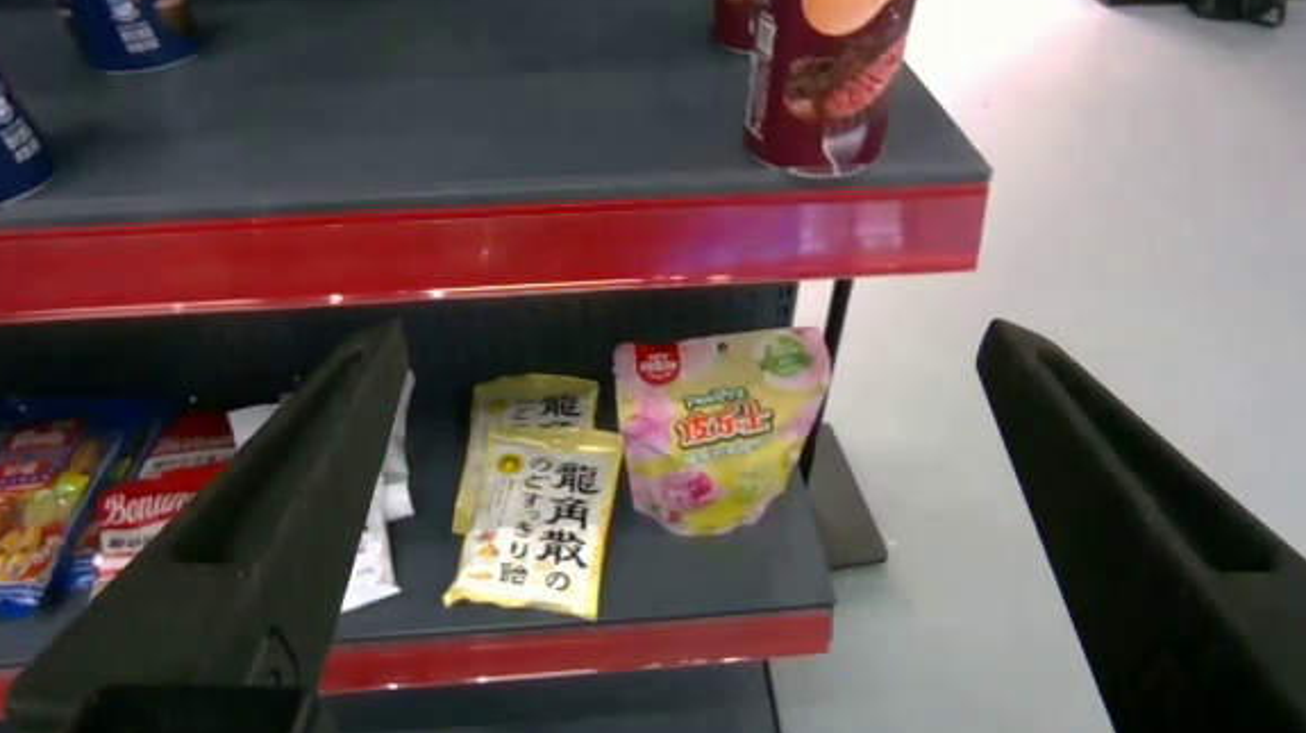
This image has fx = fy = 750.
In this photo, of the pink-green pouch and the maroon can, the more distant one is the pink-green pouch.
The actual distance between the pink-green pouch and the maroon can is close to 36.1 cm.
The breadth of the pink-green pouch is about 16.4 cm.
